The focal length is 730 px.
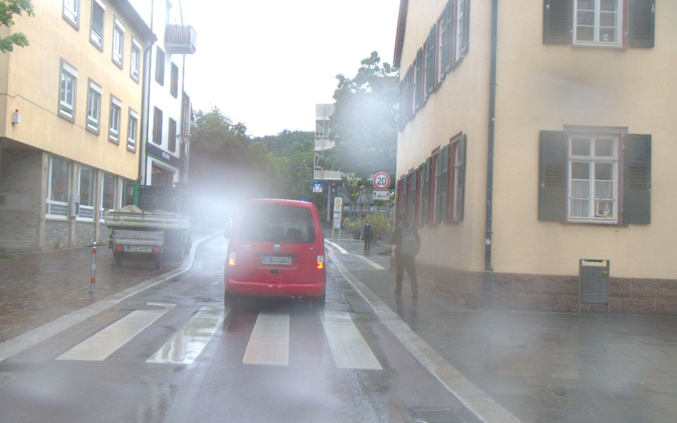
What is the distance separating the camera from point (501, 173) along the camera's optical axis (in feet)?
43.3

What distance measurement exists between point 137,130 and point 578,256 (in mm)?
27351

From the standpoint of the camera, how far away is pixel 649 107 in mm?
13398

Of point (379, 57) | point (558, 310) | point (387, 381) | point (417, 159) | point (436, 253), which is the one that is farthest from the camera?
point (379, 57)

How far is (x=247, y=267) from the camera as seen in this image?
37.8ft

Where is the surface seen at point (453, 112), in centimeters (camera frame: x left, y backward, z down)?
(-241, -1547, -199)

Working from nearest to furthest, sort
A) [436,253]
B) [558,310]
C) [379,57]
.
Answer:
1. [558,310]
2. [436,253]
3. [379,57]

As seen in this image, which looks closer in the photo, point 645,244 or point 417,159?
point 645,244

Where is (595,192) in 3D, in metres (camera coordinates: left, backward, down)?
(-4.63, -13.35, -0.33)

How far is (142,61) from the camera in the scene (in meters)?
36.4

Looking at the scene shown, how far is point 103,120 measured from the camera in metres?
30.1

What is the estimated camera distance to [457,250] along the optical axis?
568 inches

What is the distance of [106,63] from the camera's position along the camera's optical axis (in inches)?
1195

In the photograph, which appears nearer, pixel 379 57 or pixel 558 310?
pixel 558 310

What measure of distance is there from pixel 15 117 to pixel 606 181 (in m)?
16.5

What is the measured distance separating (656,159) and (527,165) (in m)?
2.32

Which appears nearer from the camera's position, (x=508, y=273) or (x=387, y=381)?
(x=508, y=273)

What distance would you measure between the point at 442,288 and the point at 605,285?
3906mm

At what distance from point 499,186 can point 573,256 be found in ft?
5.61

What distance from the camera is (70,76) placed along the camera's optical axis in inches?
1020

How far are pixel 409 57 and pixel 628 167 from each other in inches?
433

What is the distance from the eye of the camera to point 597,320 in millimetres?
12752

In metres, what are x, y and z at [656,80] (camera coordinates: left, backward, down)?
(-5.71, -13.37, -2.25)
